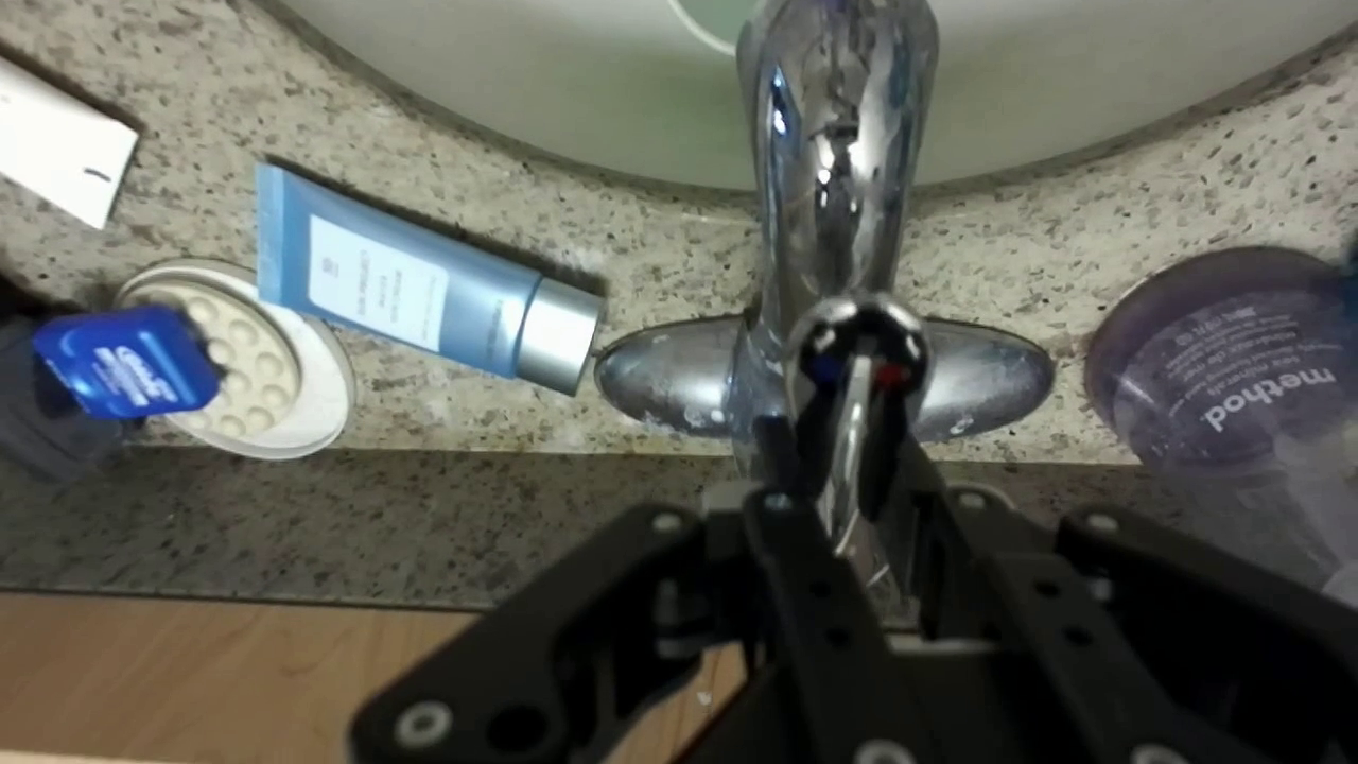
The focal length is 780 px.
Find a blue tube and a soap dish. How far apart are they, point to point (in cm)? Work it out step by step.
Blue tube: pixel (402, 277), depth ≈ 25.4 cm
Soap dish: pixel (256, 366), depth ≈ 29.1 cm
Difference in the image plane ≈ 7.4 cm
Depth difference = 29.1 − 25.4 = 3.7 cm
Distance = √(difference in the image plane² + depth difference²) = √(7.4² + 3.7²) = 8.3 cm
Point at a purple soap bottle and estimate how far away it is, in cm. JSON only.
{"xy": [1220, 361], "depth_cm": 21.9}
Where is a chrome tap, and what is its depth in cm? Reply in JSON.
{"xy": [838, 179], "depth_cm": 16.2}
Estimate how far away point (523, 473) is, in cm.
30.9
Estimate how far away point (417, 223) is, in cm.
26.2
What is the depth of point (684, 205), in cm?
25.0
